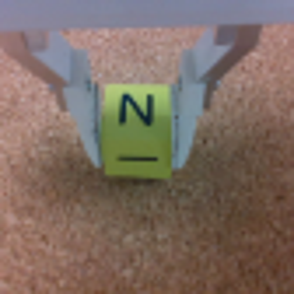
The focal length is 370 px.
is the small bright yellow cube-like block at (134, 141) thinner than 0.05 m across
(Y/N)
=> Y
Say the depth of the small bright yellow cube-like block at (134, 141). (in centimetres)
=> About 17.4 cm from the camera.
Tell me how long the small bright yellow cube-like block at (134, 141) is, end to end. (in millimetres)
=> It measures roughly 45 mm.
